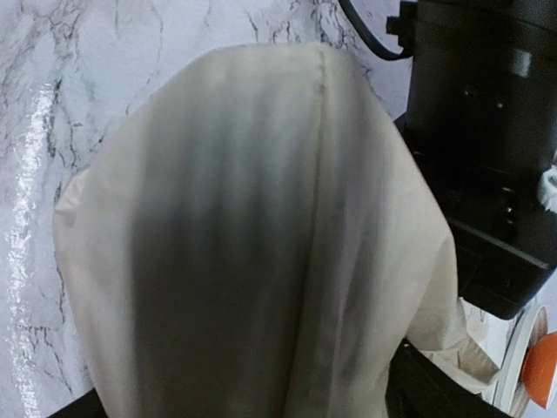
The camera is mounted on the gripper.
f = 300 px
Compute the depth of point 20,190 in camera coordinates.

7.8 cm

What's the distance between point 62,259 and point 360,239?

9.2 cm

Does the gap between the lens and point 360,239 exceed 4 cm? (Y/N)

Y

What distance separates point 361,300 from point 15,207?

11.1 cm

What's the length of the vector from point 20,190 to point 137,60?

6.6 cm

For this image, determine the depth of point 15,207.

7.6 cm

